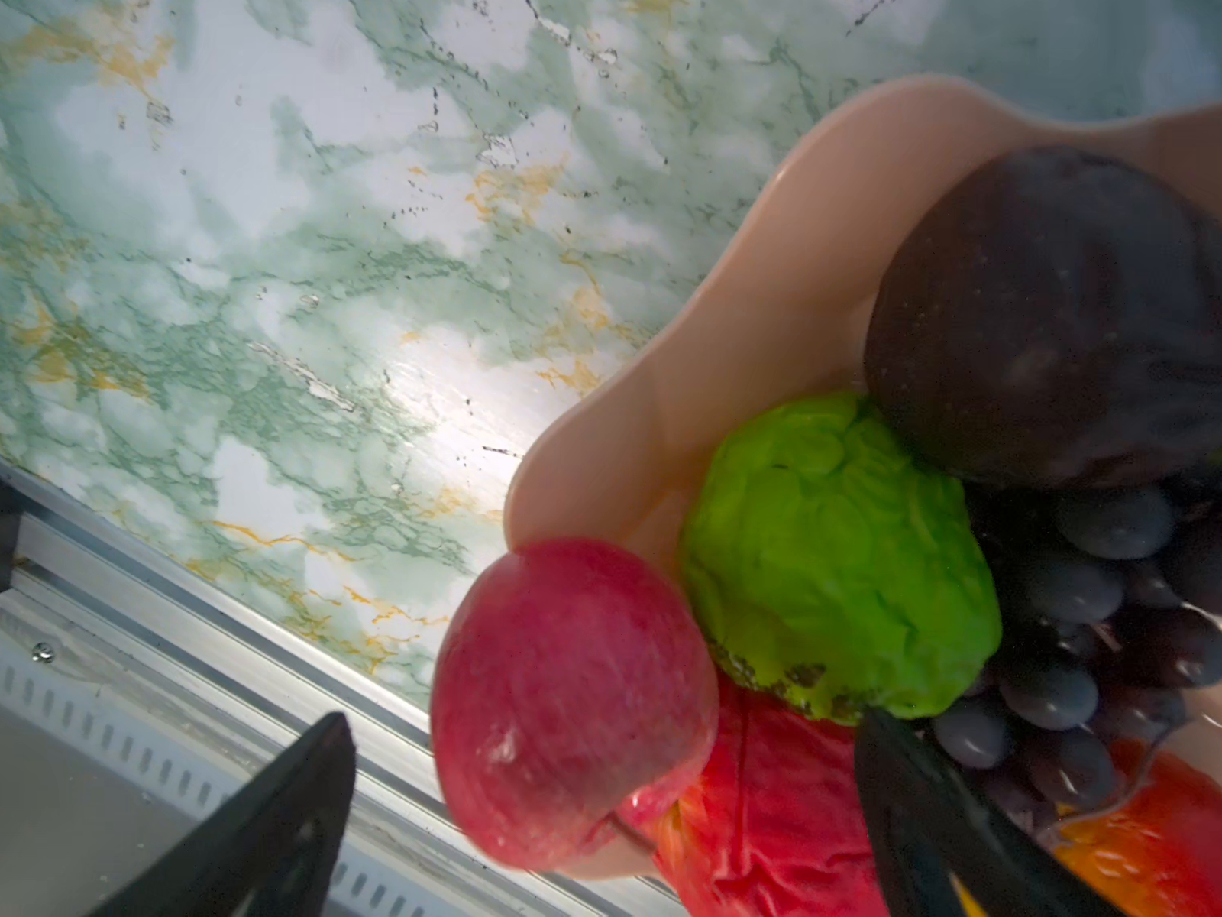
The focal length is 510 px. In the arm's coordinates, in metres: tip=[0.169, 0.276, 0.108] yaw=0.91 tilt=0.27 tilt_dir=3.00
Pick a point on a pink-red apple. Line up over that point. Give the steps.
Pink-red apple: at (565, 698)
Where the gripper would land: (596, 737)
Offset right in the picture ≈ -0.004 m
Offset up in the picture ≈ 0.012 m
Picture right, in the arm's axes = (cos(yaw), sin(yaw)) = (cos(0.91), sin(0.91)) = (0.614, 0.790)
Picture up, in the arm's axes = (-sin(yaw), cos(yaw)) = (-0.790, 0.614)
Move = offset right × picture right + offset up × picture up = -0.004 × (0.614, 0.790) + 0.012 × (-0.790, 0.614) = (-0.012, 0.004) m
Target = tip + move = (0.169, 0.276) + (-0.012, 0.004) = (0.157, 0.280) m
Distance to move = √((-0.012)² + 0.004²) = 0.013 m
Already lined up (within 0.02 m)? 0.013 < 0.02, so yes
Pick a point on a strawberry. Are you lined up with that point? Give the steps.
Strawberry: at (771, 811)
Where the gripper would land: (596, 737)
Offset right in the picture ≈ 0.036 m
Offset up in the picture ≈ -0.027 m
Picture right, in the arm's axes = (cos(yaw), sin(yaw)) = (cos(0.91), sin(0.91)) = (0.614, 0.790)
Picture up, in the arm's axes = (-sin(yaw), cos(yaw)) = (-0.790, 0.614)
Move = offset right × picture right + offset up × picture up = 0.036 × (0.614, 0.790) + (-0.027) × (-0.790, 0.614) = (0.043, 0.012) m
Target = tip + move = (0.169, 0.276) + (0.043, 0.012) = (0.212, 0.288) m
Distance to move = √(0.043² + 0.012²) = 0.045 m
Lined up (within 0.02 m)? 0.045 ≥ 0.02, so no
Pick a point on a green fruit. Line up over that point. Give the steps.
Green fruit: at (836, 556)
Where the gripper would land: (596, 737)
Offset right in the picture ≈ 0.045 m
Offset up in the picture ≈ 0.029 m
Picture right, in the arm's axes = (cos(yaw), sin(yaw)) = (cos(0.91), sin(0.91)) = (0.614, 0.790)
Picture up, in the arm's axes = (-sin(yaw), cos(yaw)) = (-0.790, 0.614)
Move = offset right × picture right + offset up × picture up = 0.045 × (0.614, 0.790) + 0.029 × (-0.790, 0.614) = (0.005, 0.053) m
Target = tip + move = (0.169, 0.276) + (0.005, 0.053) = (0.174, 0.329) m
Distance to move = √(0.005² + 0.053²) = 0.053 m
Already lined up (within 0.02 m)? 0.053 ≥ 0.02, so no
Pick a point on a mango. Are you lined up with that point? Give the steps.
Mango: at (1161, 858)
Where the gripper would land: (596, 737)
Offset right in the picture ≈ 0.132 m
Offset up in the picture ≈ -0.049 m
Picture right, in the arm's axes = (cos(yaw), sin(yaw)) = (cos(0.91), sin(0.91)) = (0.614, 0.790)
Picture up, in the arm's axes = (-sin(yaw), cos(yaw)) = (-0.790, 0.614)
Move = offset right × picture right + offset up × picture up = 0.132 × (0.614, 0.790) + (-0.049) × (-0.790, 0.614) = (0.120, 0.074) m
Target = tip + move = (0.169, 0.276) + (0.120, 0.074) = (0.289, 0.350) m
Distance to move = √(0.120² + 0.074²) = 0.141 m
Lined up (within 0.02 m)? 0.141 ≥ 0.02, so no
